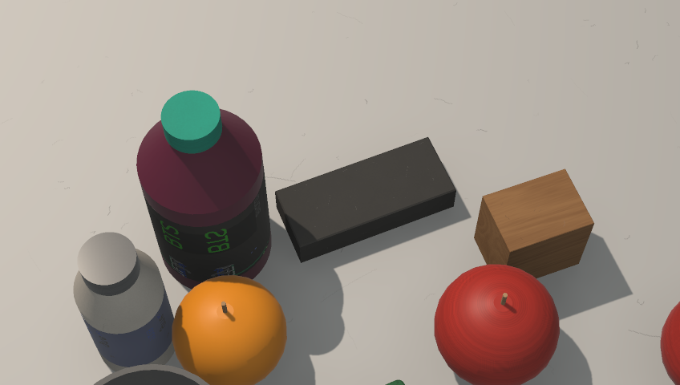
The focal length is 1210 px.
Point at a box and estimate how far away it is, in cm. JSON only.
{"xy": [365, 199], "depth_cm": 72.5}
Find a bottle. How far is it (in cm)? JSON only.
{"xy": [123, 302], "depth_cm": 62.2}
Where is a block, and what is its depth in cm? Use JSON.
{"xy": [534, 225], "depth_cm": 68.1}
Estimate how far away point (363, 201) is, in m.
0.724
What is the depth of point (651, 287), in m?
0.721
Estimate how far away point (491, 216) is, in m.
0.686
